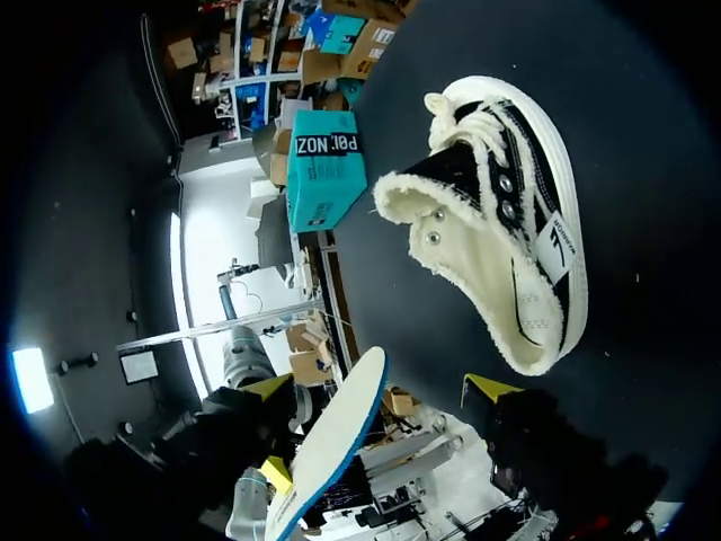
Identify the one closer to the camera: the spot at <442, 416> or the spot at <535, 215>.
the spot at <535, 215>
Identify the one closer to the camera: the spot at <407, 415> or the spot at <193, 269>.
the spot at <407, 415>
Identify the one closer to the camera: the spot at <510, 228> or the spot at <382, 147>.
the spot at <510, 228>
How far is the spot at <208, 367> from me, looking through this camera?
2.74 meters
